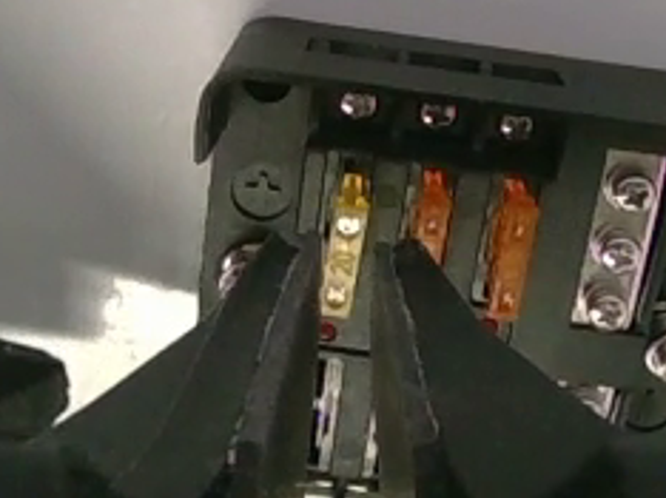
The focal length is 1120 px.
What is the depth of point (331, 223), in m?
0.168
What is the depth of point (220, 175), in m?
0.169
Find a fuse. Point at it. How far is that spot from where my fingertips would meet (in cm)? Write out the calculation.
Where the fingertips would meet: pixel (321, 259), depth ≈ 14.9 cm
Fuse: pixel (351, 194), depth ≈ 16.6 cm
Ahead = object depth - fingertip depth = 16.6 - 14.9 = 1.7 cm
Right of the fingertips ≈ 0.4 cm
Down from the fingertips ≈ -0.7 cm
Straight-line distance = √(ahead² + right² + down²) = √(1.7² + 0.4² + (-0.7)²) = 1.9 cm
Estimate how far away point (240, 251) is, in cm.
17.3
